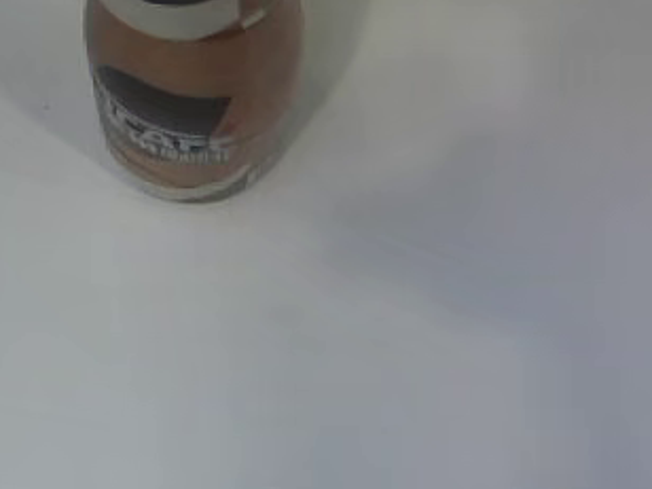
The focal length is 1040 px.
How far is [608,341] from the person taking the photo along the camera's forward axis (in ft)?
1.167

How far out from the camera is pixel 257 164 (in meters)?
0.327

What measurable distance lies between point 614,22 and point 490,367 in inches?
5.54

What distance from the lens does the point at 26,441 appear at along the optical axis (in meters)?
0.322

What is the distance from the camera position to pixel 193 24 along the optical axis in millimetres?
243

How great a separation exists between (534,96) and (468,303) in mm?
82

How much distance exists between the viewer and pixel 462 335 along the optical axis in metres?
0.349

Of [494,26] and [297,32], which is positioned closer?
[297,32]

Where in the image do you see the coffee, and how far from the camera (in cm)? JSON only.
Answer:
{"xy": [195, 28], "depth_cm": 24.5}

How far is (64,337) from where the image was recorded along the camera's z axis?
1.089 ft

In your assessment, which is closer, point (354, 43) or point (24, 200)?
point (24, 200)

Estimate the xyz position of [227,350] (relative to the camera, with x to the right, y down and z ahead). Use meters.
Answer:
(-0.032, 0.034, 0.338)

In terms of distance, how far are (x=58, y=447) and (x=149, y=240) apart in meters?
0.071

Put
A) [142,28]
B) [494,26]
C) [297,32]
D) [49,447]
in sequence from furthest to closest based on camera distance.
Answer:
[494,26] > [49,447] > [297,32] > [142,28]

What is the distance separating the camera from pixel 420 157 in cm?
36.4

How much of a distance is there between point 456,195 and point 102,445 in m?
0.144

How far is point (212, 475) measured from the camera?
1.071ft

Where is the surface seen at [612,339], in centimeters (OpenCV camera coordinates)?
(10.0, 3.3, 35.6)
